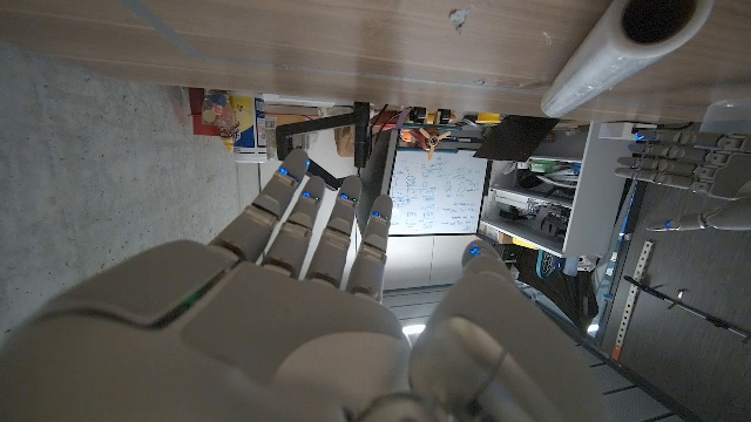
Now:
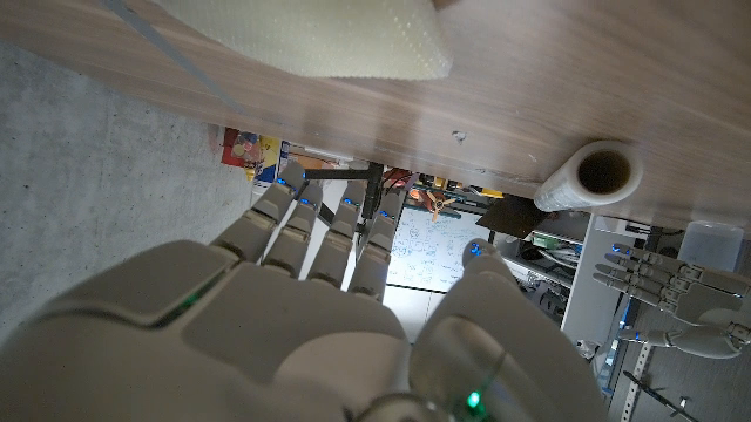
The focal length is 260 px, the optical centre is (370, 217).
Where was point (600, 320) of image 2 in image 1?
[600, 233]
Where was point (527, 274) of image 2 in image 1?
[527, 202]
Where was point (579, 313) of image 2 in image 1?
[580, 231]
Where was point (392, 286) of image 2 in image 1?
[394, 237]
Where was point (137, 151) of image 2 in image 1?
[89, 129]
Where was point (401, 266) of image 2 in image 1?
[402, 216]
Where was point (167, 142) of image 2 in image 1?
[123, 115]
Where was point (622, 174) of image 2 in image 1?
[686, 9]
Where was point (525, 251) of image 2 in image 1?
[523, 179]
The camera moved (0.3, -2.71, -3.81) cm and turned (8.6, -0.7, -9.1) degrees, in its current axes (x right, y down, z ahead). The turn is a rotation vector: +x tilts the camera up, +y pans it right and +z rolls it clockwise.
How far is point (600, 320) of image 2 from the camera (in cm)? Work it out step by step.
Match in image 1: (600, 233)
Lens distortion: small, but non-square pixels can throw off triangulation
Depth ~ 200.2 cm
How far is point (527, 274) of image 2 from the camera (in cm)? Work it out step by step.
Match in image 1: (527, 202)
Lens distortion: small
Corrected for the turn = (527, 202) rotated by (-8.6, 0.7, 9.1) degrees = (530, 267)
Parallax in y = 267 - 274 = -7 px, too small to triangulate
Depth ~ 247.9 cm
